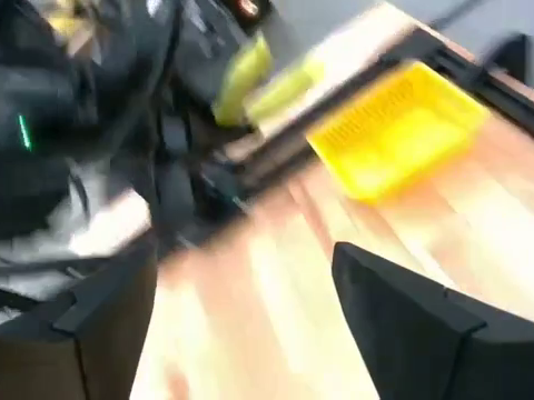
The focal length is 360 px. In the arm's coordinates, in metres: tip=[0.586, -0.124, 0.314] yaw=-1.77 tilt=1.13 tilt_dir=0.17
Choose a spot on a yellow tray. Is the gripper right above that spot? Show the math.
Yellow tray: at (408, 122)
Going straight down, the gripper lands at: (446, 395)
Offset right in the picture ≈ 0.062 m, after correcting for the viewing angle (in raw pixels, the point is left of the landing spot)
Offset up in the picture ≈ 0.296 m
Picture right, in the arm's axes = (cos(yaw), sin(yaw)) = (cos(-1.77), sin(-1.77)) = (-0.198, -0.980)
Picture up, in the arm's axes = (-sin(yaw), cos(yaw)) = (0.980, -0.198)
Move = offset right × picture right + offset up × picture up = 0.062 × (-0.198, -0.980) + 0.296 × (0.980, -0.198) = (0.278, -0.119) m
Goal = tip + move = (0.586, -0.124) + (0.278, -0.119) = (0.864, -0.243) m
Length of the move = √(0.278² + (-0.119)²) = 0.302 m
Lined up (within 0.02 m)? 0.302 ≥ 0.02, so no
